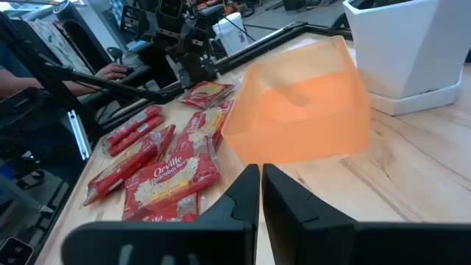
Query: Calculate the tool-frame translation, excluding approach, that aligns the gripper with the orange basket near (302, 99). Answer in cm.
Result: Move the gripper 10.7 cm to the right and 3.8 cm down.
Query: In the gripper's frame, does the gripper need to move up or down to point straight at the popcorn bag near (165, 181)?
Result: For pointing at the popcorn bag near (165, 181), the required vertical shift in the gripper frame is down.
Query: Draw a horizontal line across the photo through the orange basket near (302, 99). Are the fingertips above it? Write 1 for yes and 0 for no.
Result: 0.
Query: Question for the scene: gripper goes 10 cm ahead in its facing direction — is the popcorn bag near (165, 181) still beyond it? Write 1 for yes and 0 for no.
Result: 1
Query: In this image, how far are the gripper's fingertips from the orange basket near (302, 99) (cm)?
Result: Around 35.6 cm to the orange basket near (302, 99).
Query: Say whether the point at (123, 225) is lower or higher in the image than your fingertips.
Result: In the image, the point at (123, 225) appears lower than the fingertips.
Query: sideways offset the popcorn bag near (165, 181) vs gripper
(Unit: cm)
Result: Roughly 12.2 cm to the left.
